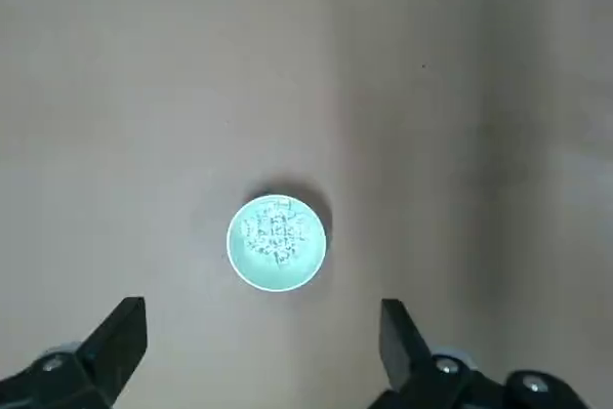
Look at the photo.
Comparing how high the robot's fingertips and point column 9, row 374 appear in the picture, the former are higher.
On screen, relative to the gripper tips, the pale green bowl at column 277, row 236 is higher.
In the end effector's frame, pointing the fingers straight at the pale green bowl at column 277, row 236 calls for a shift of 1.3 centimetres left and 9.1 centimetres down.
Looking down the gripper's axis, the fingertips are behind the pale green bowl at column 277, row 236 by 41.8 centimetres.
